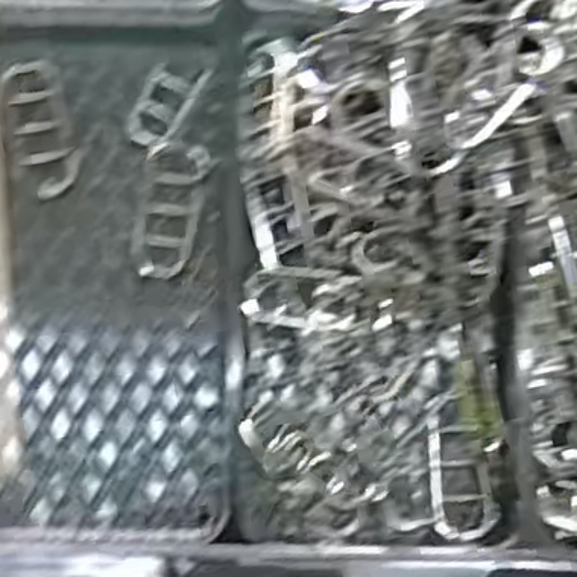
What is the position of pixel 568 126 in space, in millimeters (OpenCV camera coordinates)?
(102, -59, 378)

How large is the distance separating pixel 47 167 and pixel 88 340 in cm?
6.8

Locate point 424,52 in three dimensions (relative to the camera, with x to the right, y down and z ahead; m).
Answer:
(0.049, -0.087, 0.371)

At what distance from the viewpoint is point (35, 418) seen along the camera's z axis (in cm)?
36.4

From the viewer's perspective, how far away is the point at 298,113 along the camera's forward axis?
372mm

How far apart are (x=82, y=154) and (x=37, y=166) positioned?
0.73 inches

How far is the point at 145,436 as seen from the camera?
364 millimetres

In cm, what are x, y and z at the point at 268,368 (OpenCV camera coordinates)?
(-0.8, 3.0, 37.0)

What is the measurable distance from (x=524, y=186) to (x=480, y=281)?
0.038 m

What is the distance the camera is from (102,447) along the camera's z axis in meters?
0.361

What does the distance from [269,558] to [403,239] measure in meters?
0.128

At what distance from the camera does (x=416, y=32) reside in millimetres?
374

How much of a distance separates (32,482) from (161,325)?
76 millimetres

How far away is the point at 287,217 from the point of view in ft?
1.240

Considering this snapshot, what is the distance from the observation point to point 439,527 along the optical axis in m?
0.367

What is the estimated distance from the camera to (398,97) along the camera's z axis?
0.373m

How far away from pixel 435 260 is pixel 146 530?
0.147 m

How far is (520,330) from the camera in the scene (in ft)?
1.209
